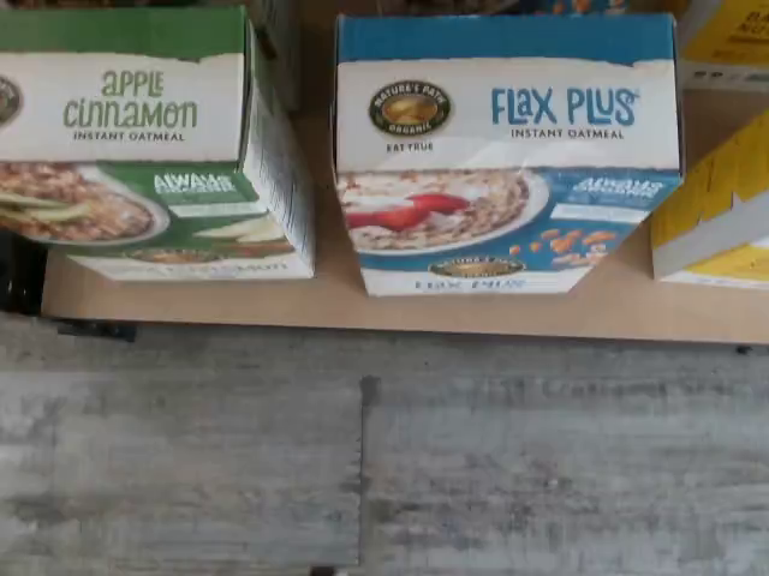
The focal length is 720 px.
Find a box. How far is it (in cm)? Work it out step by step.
Position in the image: (508, 147)
Edges: (335, 156), (679, 153)
Size in the image = √((679 - 335)² + (156 - 153)²) = 344 px
Actual size ≈ 12.2 cm
Distance from the camera = focal length × actual size / size in the image = 720 × 12.2 / 344 = 25.5 cm
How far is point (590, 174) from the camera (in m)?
0.260
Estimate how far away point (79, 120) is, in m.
0.265
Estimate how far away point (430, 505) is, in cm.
51.9
